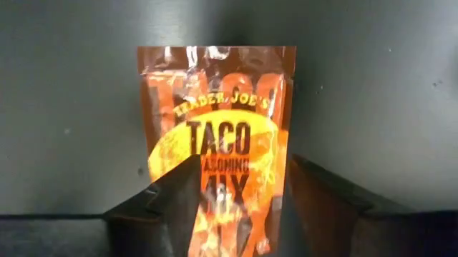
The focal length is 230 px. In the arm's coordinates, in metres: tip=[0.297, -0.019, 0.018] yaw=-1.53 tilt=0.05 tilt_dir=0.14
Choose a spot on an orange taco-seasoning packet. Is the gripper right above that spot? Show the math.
Orange taco-seasoning packet: at (217, 135)
Spot straight below the gripper: (248, 161)
Error right in the image ≈ -0.015 m
Error up in the image ≈ 0.013 m
Image right, in the arm's axes = (cos(yaw), sin(yaw)) = (cos(-1.53), sin(-1.53)) = (0.041, -0.999)
Image up, in the arm's axes = (-sin(yaw), cos(yaw)) = (0.999, 0.041)
Move = error right · image right + error up · image up = -0.015 · (0.041, -0.999) + 0.013 · (0.999, 0.041) = (0.012, 0.016) m
Target = tip + move = (0.297, -0.019) + (0.012, 0.016) = (0.309, -0.003) m
Distance to move = √(0.012² + 0.016²) = 0.02000 m
Lined up (within 0.02 m)? 0.02000 ≥ 0.02, so no
